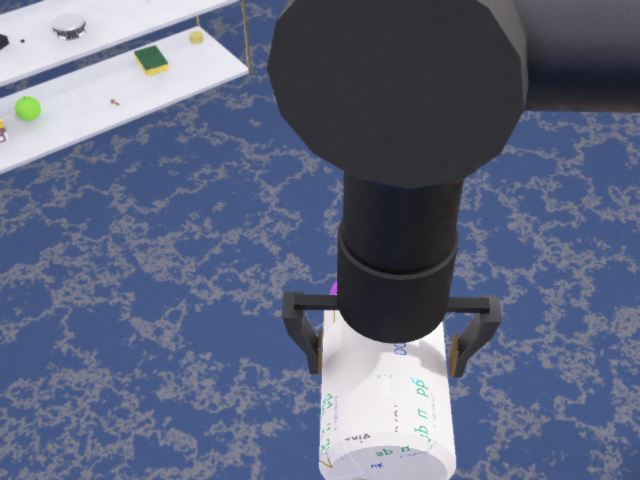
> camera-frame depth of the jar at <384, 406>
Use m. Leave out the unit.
0.493
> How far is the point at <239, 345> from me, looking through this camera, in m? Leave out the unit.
1.690
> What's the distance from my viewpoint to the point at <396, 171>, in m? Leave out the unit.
0.346
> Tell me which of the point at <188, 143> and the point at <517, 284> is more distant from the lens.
point at <188, 143>
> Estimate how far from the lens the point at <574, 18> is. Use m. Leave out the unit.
0.296
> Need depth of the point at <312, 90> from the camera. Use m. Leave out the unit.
0.328
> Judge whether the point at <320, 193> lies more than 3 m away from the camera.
No
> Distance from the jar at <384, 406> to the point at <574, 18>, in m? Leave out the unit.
0.277
